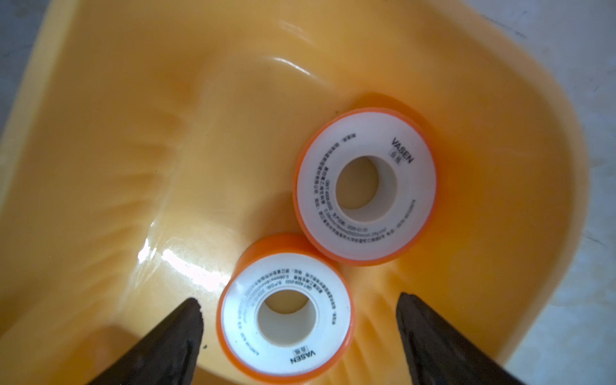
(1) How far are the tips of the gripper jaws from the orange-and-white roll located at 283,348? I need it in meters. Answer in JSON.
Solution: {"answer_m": 0.04}
